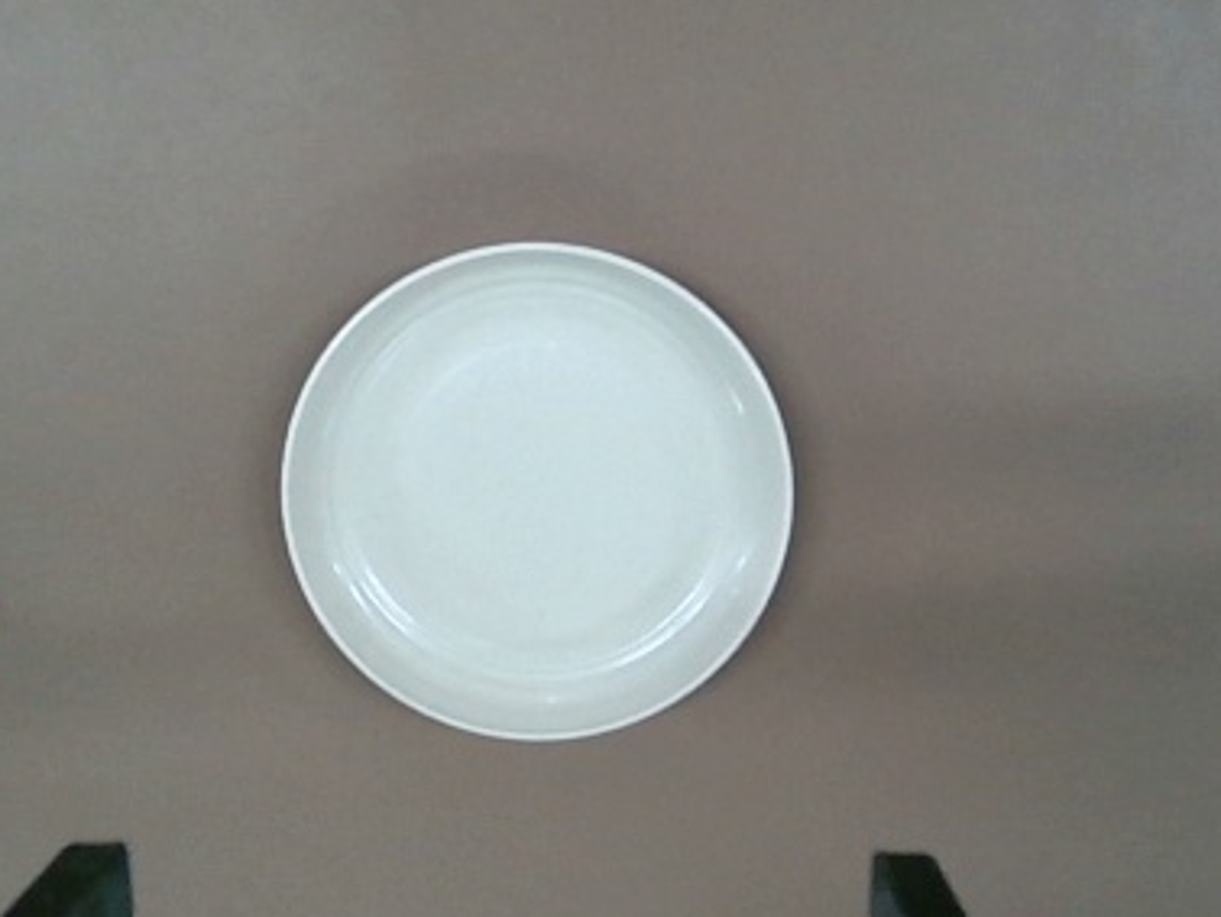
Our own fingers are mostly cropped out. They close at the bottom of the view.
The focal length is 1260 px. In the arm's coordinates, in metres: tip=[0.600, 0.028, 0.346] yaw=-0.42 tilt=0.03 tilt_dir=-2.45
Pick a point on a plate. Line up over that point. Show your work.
Plate: at (539, 481)
Where the gripper would land: (572, 447)
Error right in the image ~ -0.013 m
Error up in the image ~ -0.015 m
Image right, in the arm's axes = (cos(yaw), sin(yaw)) = (cos(-0.42), sin(-0.42)) = (0.913, -0.408)
Image up, in the arm's axes = (-sin(yaw), cos(yaw)) = (0.408, 0.913)
Move = error right * image right + error up * image up = -0.013 * (0.913, -0.408) + (-0.015) * (0.408, 0.913) = (-0.018, -0.008) m
New position = tip + move = (0.600, 0.028) + (-0.018, -0.008) = (0.582, 0.020) m
Length of the move = sqrt((-0.018)**2 + (-0.008)**2) = 0.01970 m
Lined up already (within 0.02 m)? 0.01970 < 0.02, so yes
